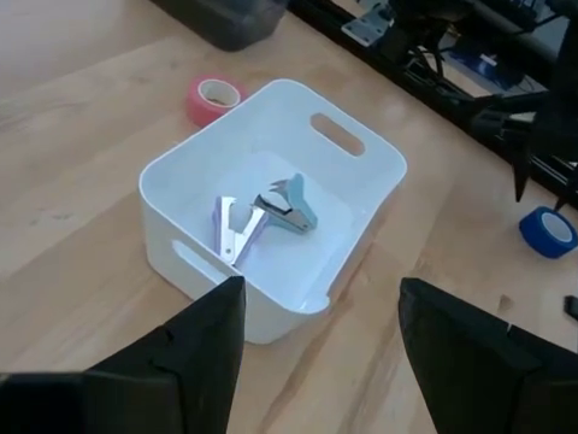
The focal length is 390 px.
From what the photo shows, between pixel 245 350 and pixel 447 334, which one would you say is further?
pixel 245 350

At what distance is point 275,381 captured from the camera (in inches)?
10.57

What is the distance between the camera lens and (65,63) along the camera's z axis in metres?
0.376

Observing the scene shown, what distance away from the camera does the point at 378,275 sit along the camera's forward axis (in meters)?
0.359

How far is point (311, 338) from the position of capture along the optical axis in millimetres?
297

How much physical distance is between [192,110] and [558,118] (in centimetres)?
35.8

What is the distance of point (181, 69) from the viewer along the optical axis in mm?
432

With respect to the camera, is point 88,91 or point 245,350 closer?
point 245,350

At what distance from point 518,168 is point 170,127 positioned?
0.390 metres

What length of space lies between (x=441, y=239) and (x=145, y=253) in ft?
0.987

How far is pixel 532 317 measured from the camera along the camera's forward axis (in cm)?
39.8

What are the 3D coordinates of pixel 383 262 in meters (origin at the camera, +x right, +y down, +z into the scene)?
(0.089, 0.043, 0.370)

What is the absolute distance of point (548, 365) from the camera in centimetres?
6.0

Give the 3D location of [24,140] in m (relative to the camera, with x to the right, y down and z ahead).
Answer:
(-0.215, -0.062, 0.311)

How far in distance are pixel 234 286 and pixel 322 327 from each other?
22.3 cm

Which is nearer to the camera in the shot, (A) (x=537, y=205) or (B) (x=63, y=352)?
(B) (x=63, y=352)

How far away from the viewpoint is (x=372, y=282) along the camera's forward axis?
0.351 metres

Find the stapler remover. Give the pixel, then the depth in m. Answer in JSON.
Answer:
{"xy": [275, 213], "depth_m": 0.333}
